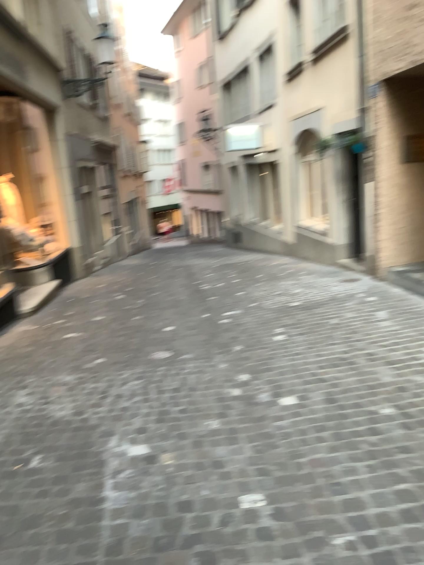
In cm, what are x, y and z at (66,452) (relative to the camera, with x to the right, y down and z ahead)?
(-84, 98, 270)

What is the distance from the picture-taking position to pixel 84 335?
4.98 metres

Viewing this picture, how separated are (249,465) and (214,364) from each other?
1554mm

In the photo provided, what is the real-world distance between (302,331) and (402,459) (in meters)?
2.23

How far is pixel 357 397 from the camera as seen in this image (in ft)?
10.3

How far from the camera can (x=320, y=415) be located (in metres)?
2.96

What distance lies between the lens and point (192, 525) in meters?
2.06

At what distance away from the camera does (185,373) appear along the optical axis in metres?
3.84

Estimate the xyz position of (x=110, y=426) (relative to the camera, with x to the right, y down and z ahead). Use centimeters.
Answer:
(-65, 92, 299)

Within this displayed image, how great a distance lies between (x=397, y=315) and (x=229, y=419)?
2.56 m

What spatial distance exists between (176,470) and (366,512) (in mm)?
949

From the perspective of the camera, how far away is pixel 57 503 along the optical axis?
225cm

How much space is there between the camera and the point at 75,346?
463 cm

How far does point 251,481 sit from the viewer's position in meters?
2.35

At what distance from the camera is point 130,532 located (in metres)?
2.04

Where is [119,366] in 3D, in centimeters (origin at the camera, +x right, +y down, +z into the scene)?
(-80, 73, 404)

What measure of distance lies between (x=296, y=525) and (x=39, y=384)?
243cm
